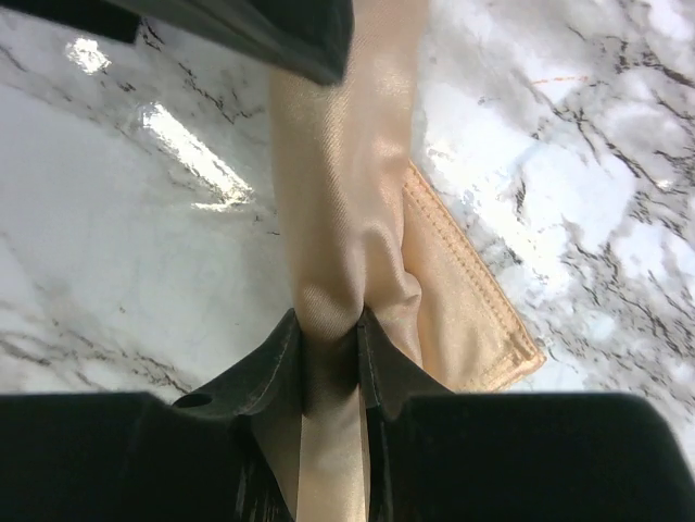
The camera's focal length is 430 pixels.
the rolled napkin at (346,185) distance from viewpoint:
10.9 cm
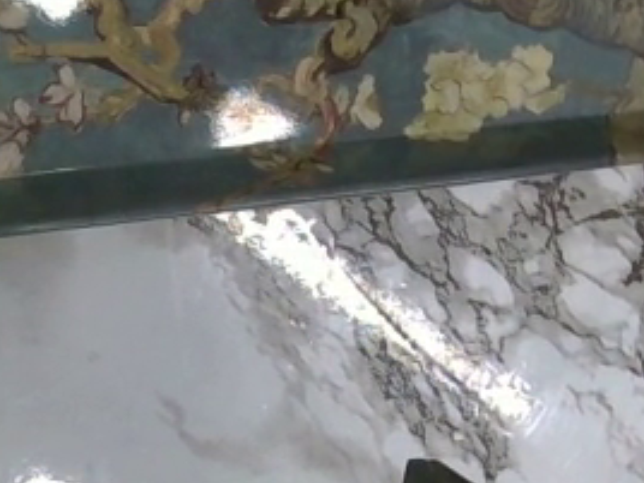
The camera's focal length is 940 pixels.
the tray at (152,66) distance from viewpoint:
22.7 cm
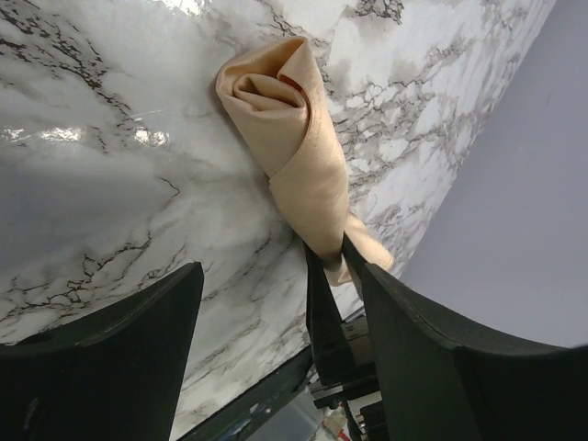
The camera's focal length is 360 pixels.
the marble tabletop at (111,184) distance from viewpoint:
13.9 cm
